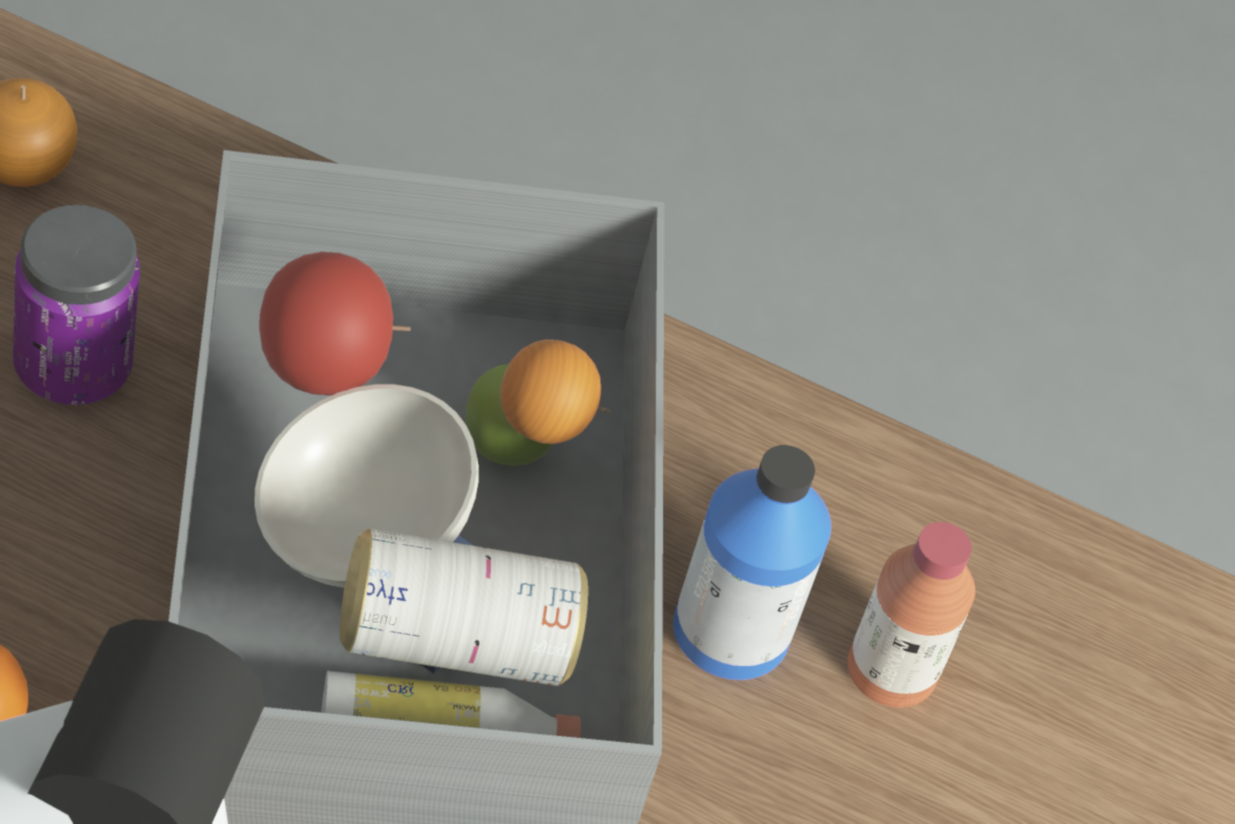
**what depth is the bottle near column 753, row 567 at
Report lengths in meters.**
Roughly 1.78 meters.

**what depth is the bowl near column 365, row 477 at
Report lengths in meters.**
Roughly 1.83 meters.

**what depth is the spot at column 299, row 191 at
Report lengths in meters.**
Roughly 1.91 meters.

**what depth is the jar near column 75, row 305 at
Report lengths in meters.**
Roughly 1.83 meters.

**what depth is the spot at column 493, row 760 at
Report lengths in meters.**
Roughly 1.69 meters.

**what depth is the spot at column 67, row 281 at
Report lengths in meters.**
Roughly 1.82 meters.

